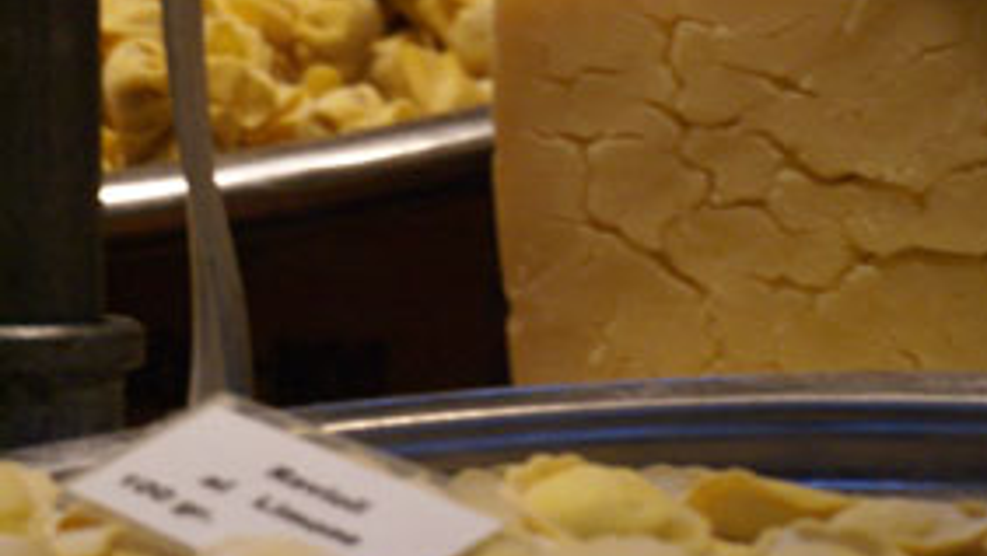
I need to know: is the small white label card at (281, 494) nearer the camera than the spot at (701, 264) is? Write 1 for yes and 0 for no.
1
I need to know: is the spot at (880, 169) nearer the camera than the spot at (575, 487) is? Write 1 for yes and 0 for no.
0
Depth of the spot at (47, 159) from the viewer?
100.9 cm
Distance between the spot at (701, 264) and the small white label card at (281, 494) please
34.6 cm
